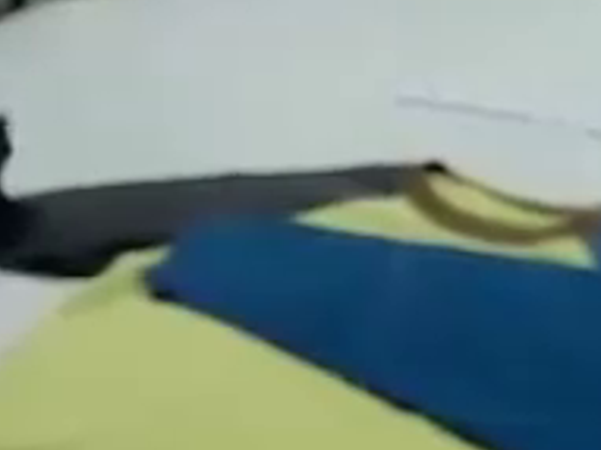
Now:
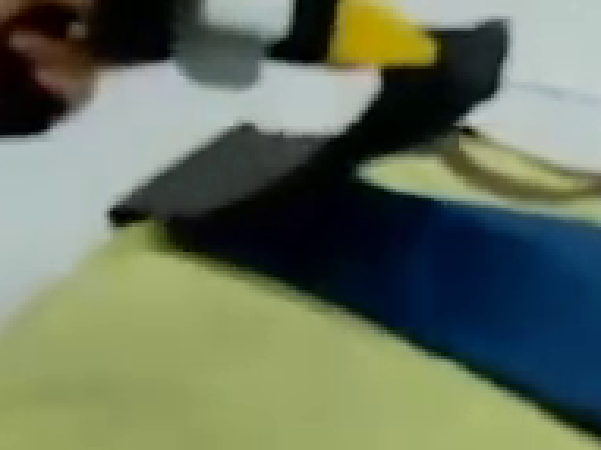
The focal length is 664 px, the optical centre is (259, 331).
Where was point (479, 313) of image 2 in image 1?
[449, 364]
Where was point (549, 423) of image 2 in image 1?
out of view
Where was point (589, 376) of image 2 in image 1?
[560, 429]
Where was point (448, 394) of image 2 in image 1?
out of view
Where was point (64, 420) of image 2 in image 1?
out of view
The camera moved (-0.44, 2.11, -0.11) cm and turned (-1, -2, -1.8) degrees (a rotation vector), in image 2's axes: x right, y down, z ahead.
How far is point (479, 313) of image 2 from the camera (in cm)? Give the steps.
In image 1: (449, 364)
Lens distortion: too large to triangulate
Estimated depth ≈ 28.7 cm
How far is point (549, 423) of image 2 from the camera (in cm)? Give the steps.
In image 1: out of view, so can't triangulate
Estimated depth ≈ 23.5 cm
